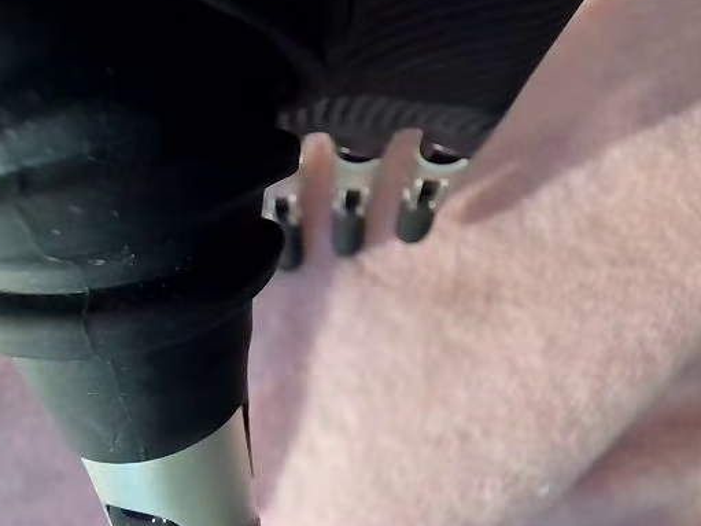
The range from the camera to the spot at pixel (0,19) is 0.04 m.
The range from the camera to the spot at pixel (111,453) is 0.07 m.
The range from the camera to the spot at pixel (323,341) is 0.19 m.
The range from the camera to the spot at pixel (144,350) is 0.06 m.
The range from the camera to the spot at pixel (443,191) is 0.15 m.
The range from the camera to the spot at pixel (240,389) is 0.08 m.
